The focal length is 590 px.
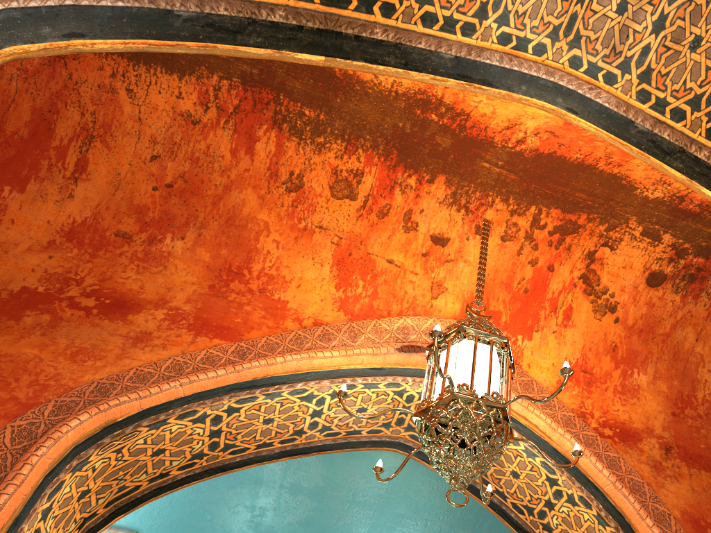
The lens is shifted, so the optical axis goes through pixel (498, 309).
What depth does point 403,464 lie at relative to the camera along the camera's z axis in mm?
3027

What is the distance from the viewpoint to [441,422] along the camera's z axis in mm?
2860

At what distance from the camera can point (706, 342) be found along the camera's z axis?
504 cm

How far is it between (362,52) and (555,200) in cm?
211

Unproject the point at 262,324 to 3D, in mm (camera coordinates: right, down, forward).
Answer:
(-1624, 108, 4086)

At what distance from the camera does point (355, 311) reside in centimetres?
434

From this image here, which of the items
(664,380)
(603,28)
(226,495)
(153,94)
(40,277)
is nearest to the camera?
(603,28)

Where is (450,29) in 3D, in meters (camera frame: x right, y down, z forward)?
(-0.24, -1.28, 2.70)

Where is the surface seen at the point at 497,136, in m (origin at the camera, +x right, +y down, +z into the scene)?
(-0.02, -1.15, 3.95)

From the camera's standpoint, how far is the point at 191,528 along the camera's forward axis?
613cm

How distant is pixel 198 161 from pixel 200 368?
1.53 m

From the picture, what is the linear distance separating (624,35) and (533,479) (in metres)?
3.14

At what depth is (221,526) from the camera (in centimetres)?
608

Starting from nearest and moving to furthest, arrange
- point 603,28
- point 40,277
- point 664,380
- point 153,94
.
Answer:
point 603,28
point 40,277
point 153,94
point 664,380

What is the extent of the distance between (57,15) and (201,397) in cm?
237

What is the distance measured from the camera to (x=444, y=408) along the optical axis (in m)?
2.72

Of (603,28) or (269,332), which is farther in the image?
(269,332)

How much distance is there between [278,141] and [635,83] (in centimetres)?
256

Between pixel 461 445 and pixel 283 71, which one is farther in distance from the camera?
pixel 283 71

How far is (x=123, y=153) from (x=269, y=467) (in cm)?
289

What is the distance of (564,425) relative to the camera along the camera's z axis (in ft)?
14.3

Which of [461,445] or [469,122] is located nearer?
[461,445]

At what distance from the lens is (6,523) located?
274cm
